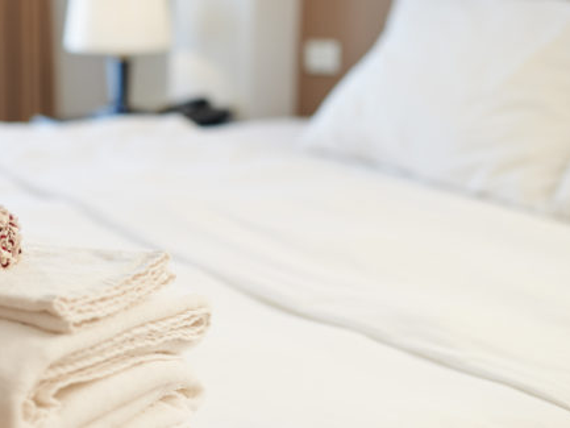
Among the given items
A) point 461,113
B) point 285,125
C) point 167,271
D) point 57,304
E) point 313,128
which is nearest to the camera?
point 57,304

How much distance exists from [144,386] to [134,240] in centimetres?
69

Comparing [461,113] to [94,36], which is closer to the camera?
[461,113]

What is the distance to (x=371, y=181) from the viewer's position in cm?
187

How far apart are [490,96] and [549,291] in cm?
69

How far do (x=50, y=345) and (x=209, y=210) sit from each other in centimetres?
91

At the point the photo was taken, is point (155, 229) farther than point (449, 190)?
No

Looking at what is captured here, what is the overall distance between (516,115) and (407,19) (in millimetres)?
493

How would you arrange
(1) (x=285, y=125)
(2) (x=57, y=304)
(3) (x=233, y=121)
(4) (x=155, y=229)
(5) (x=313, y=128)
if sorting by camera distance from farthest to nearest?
(3) (x=233, y=121), (1) (x=285, y=125), (5) (x=313, y=128), (4) (x=155, y=229), (2) (x=57, y=304)

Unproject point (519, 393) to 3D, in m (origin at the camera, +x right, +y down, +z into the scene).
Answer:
(0.23, 0.18, 0.88)

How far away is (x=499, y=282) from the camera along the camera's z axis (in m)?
1.22

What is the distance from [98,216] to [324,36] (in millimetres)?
1681

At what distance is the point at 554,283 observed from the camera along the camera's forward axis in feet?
4.04

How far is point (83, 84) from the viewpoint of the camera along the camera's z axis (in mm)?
4077

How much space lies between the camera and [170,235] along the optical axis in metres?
1.37

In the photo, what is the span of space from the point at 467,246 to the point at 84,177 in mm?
798

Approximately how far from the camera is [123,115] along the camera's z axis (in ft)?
10.4

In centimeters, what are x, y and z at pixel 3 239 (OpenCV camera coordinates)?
(-24, 2, 71)

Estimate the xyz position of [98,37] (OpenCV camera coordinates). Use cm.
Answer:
(-68, -64, 302)

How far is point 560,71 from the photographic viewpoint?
1749 millimetres

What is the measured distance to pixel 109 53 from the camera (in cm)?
307

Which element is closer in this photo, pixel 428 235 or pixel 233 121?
pixel 428 235

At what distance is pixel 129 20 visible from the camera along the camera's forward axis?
3036 millimetres
